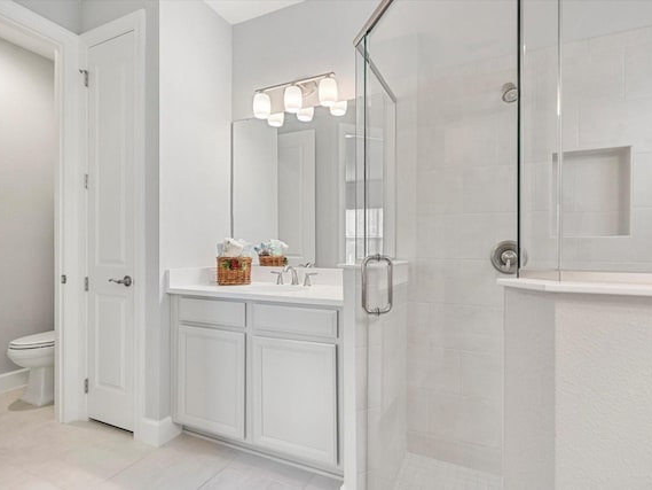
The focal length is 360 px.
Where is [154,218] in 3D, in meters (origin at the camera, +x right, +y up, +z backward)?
(-0.97, 0.15, -2.05)

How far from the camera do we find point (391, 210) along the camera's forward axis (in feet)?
5.46

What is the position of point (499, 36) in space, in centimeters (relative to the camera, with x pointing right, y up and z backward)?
(79, 95, -161)

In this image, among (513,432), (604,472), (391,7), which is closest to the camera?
(604,472)

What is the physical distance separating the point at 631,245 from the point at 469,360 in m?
0.78

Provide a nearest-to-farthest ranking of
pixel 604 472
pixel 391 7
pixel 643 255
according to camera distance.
pixel 604 472, pixel 643 255, pixel 391 7

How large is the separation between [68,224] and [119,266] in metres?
0.45

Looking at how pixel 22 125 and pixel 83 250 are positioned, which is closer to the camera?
pixel 83 250

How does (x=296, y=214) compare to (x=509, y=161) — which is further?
(x=296, y=214)

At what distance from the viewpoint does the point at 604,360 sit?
77 cm

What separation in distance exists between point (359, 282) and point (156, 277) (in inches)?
48.3

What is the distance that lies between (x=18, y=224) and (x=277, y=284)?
86.2 inches

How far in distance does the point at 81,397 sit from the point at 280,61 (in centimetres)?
249

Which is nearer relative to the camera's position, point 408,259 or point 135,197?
point 408,259

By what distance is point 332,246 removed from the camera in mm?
2187

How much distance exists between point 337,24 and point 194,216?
1475 millimetres

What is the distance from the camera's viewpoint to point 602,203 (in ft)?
4.37

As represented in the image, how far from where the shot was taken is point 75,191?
2.25 metres

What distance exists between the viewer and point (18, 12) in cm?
196

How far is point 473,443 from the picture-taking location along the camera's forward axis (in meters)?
1.59

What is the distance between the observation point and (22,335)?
2.85m

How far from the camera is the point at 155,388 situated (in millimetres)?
2035

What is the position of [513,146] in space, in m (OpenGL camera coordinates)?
(0.82, 0.43, -1.55)
